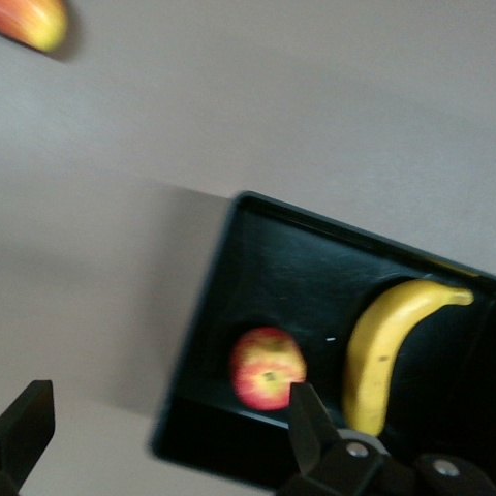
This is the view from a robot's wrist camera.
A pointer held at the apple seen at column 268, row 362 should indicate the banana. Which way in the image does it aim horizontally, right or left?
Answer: right
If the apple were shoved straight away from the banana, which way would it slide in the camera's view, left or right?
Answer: left
